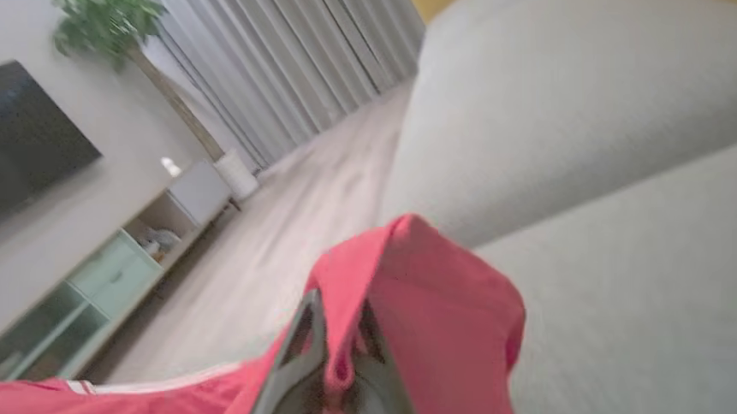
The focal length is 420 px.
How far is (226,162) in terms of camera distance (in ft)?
10.805

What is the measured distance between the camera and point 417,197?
0.630 m

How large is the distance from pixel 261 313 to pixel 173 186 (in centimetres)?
156.2

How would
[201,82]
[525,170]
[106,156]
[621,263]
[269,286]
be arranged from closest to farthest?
[621,263], [525,170], [269,286], [106,156], [201,82]

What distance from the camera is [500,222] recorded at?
0.540 metres

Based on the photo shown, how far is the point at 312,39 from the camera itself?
354.8cm

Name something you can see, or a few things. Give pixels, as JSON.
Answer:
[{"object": "red garment", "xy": [432, 301]}]

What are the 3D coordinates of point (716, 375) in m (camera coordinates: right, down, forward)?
(0.158, 0.076, 0.192)

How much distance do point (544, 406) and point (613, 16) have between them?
749 mm

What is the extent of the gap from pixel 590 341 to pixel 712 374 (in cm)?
5.7

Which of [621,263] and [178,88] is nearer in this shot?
[621,263]

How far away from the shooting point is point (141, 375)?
1628 millimetres

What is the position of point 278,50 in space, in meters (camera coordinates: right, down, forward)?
(-0.747, -1.280, 3.625)

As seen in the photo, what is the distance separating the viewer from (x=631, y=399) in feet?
0.661

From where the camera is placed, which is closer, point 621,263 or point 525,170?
point 621,263

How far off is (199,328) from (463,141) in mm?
1462

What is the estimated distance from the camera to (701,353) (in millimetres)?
205

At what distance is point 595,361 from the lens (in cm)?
22.9
